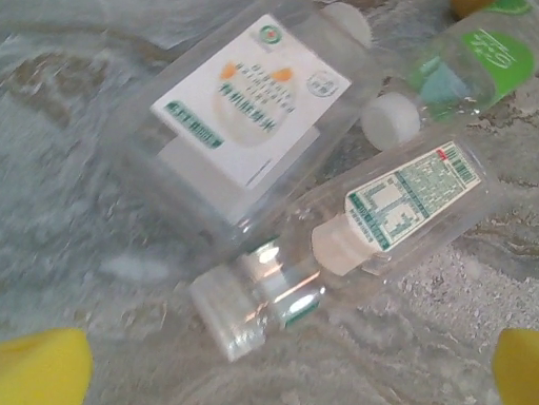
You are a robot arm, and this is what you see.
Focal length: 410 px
1. To drag the green-labelled bottle located at column 491, row 49 away from the flat white-labelled bottle located at column 248, row 112, should I pull it rightward in the picture?
yes
2. In a left-right flipped copy of this image, is the green-labelled bottle located at column 491, row 49 to the left or right of the gripper?
left
